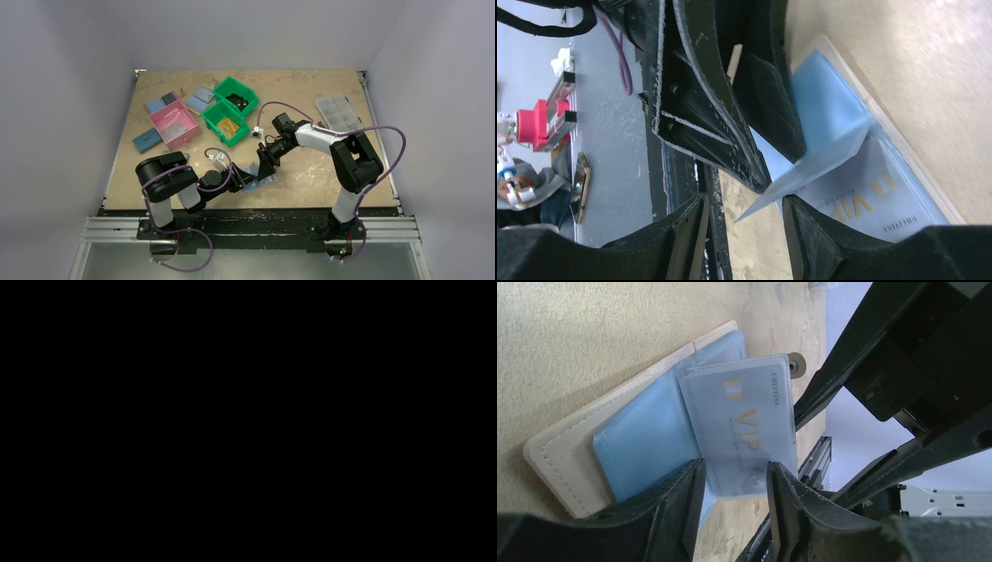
What side-to-side motion aligns the claw with the card holder at pixel x=555, y=451?
Something like 5.9 cm to the left.
Camera-to-card holder at pixel x=555, y=451 range?
Approximately 8.6 cm.
